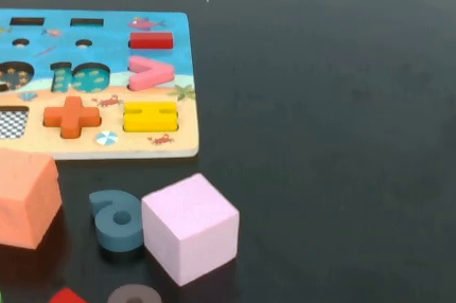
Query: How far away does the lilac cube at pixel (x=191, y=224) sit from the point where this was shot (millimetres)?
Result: The lilac cube at pixel (x=191, y=224) sits about 332 millimetres away.
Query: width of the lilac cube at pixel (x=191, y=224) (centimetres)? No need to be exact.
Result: Just about 5 centimetres.
